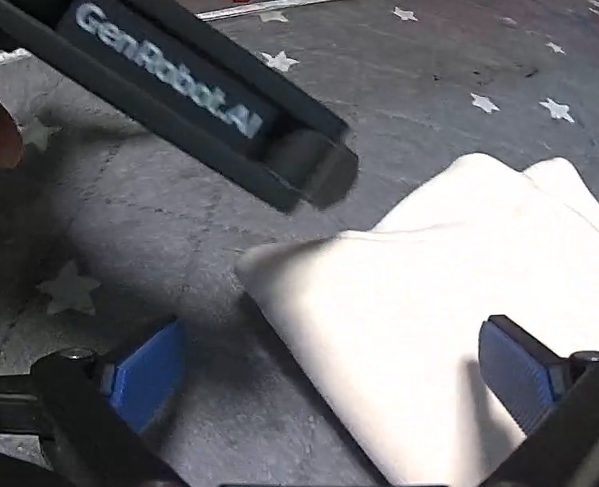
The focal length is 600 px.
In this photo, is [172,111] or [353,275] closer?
[172,111]

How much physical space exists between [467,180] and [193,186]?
112 mm

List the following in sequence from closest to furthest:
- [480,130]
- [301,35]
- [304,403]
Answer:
[304,403] → [480,130] → [301,35]

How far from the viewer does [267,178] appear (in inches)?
4.02

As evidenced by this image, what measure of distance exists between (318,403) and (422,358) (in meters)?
0.036

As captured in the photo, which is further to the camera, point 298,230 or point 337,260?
point 298,230

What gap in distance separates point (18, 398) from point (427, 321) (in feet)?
0.433

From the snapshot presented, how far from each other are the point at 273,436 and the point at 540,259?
0.383ft

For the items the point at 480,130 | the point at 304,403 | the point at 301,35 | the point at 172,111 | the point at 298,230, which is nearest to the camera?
the point at 172,111

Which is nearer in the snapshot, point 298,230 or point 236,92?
point 236,92

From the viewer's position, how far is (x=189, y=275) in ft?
0.694

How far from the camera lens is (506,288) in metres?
0.199

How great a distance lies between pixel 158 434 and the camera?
0.546 feet

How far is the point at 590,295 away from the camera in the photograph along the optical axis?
8.01 inches

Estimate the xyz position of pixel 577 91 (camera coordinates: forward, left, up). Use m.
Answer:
(0.385, -0.200, 0.107)

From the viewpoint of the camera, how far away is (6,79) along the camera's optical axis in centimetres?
27.9

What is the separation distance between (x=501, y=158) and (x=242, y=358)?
0.608 ft

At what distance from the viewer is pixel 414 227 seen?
21.3cm

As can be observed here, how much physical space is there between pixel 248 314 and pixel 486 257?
0.086 m

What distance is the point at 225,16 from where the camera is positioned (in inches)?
14.53

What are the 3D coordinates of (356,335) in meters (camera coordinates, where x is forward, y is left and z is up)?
(0.175, -0.017, -0.027)

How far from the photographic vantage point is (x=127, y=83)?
0.295 ft

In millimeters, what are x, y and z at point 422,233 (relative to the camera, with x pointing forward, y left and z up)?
(208, -43, 3)
